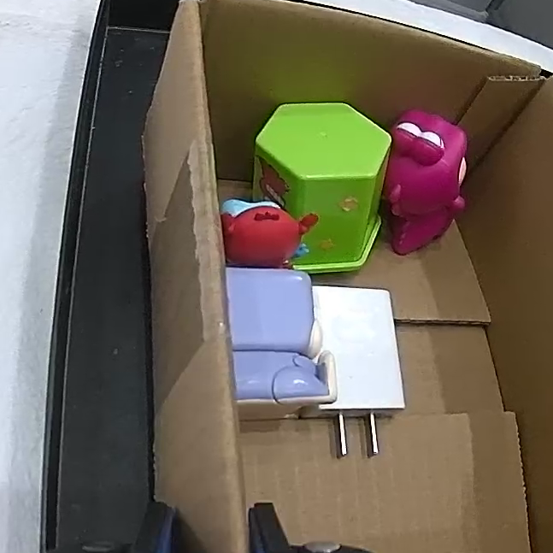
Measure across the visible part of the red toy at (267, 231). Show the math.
Actual size ≈ 2.2 cm
Edge pixels: (266, 267), (269, 201)
Size in pixels = √((269 − 266)² + (267 − 201)²) = 66 px
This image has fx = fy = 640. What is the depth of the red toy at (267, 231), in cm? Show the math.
Distance from the camera = focal length × actual size ÷ size in pixels = 640 × 2.2 ÷ 66 = 21.3 cm
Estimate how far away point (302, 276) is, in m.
0.209
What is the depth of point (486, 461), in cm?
24.2
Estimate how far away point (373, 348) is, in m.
0.230
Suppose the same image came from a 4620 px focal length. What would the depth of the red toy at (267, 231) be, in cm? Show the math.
Distance from the camera = focal length × actual size ÷ size in pixels = 4620 × 2.2 ÷ 66 = 154.0 cm
